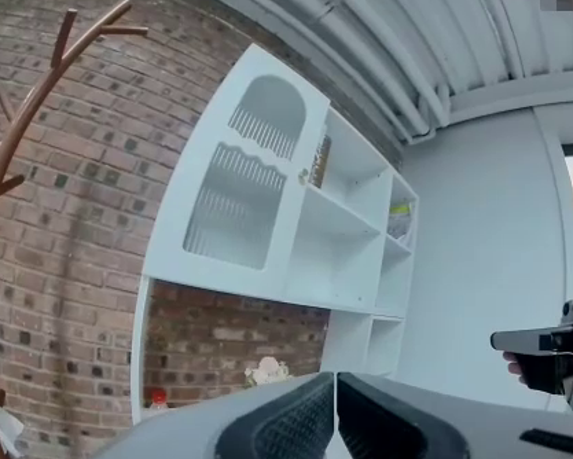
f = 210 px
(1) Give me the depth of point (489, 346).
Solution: Somewhere near 59.2cm.
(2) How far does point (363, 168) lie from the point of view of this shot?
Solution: 90.5cm or so.
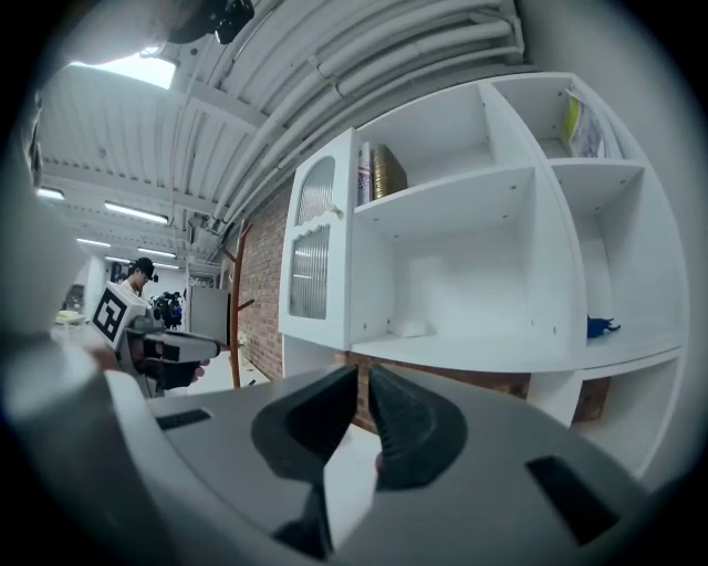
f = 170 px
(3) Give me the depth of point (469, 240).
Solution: Somewhere near 42.2cm.
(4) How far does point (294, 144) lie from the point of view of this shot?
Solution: 111.0cm or so.
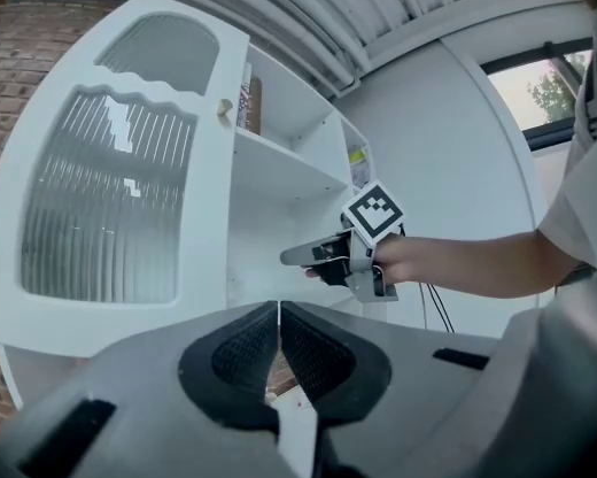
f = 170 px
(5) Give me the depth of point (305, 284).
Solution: Somewhere near 65.9cm.
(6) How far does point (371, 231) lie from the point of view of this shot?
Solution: 21.7cm or so.
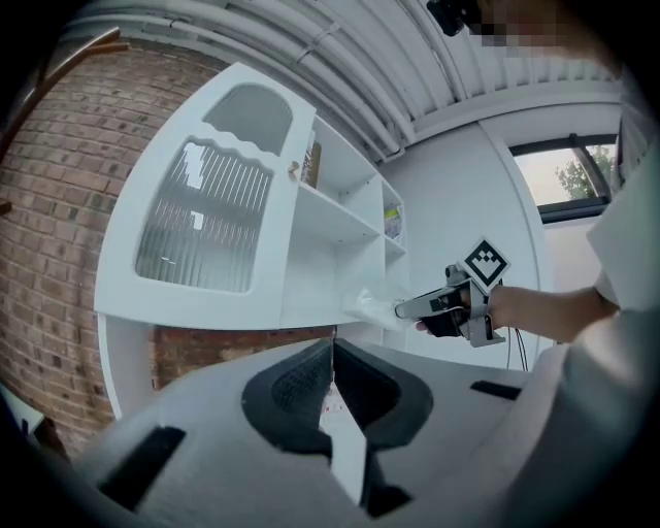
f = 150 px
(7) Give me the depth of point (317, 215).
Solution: Somewhere near 47.8cm.
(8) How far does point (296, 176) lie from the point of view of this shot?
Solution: 31.5cm or so.
